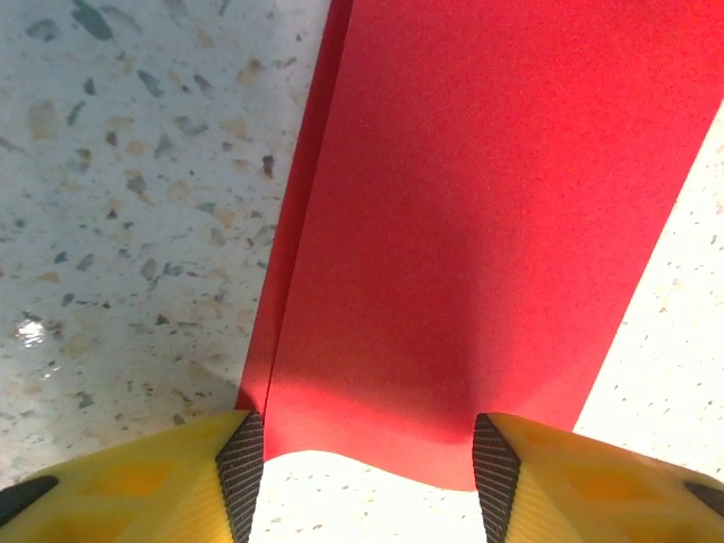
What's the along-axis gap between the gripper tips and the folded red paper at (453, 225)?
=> 18 millimetres
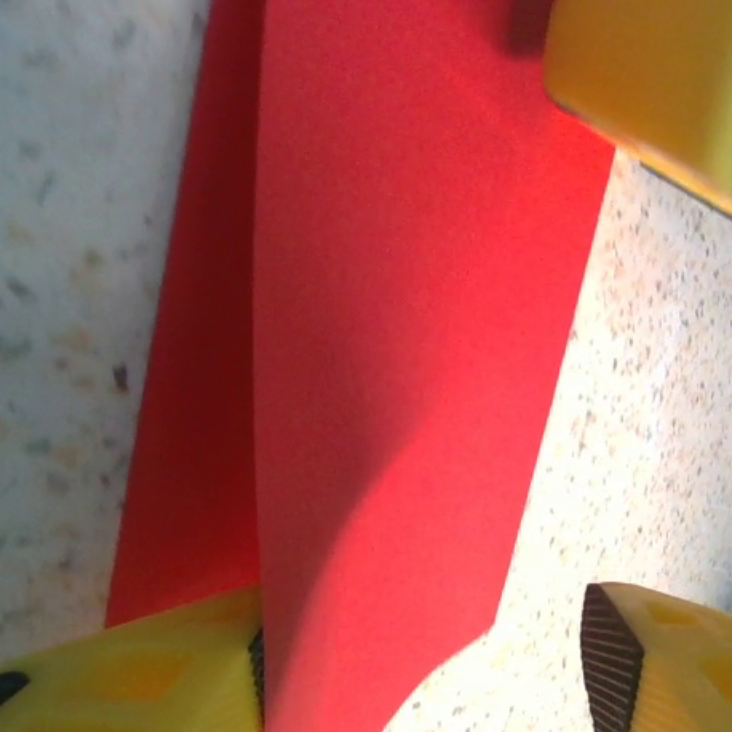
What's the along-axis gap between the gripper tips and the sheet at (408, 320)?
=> 34 millimetres
